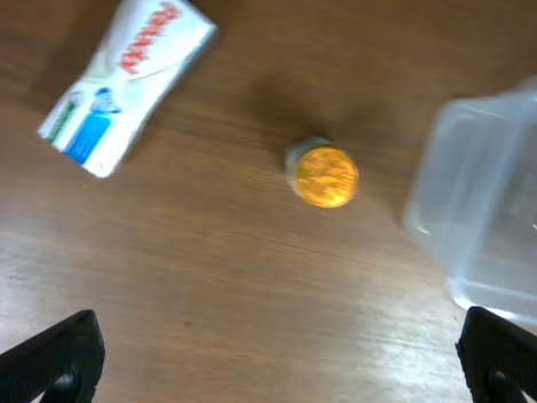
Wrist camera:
In the pointing direction, the distance still to close between the jaws and the container at column 529, row 207 is 20.4 cm.
From the hand's current position, the container at column 529, row 207 is to the right.
